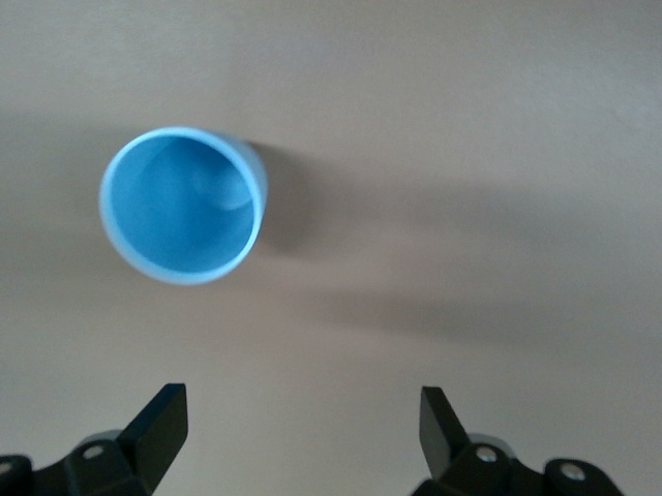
Determine the lateral and vertical displacement of the end effector required to align it with the cup at pixel column 182, row 205 in the end effector's frame. Shift 3.6 inches left and 3.0 inches up.
Along the tool's pointing axis, how far past the tip is the cup at pixel column 182, row 205? Around 4.8 inches forward.
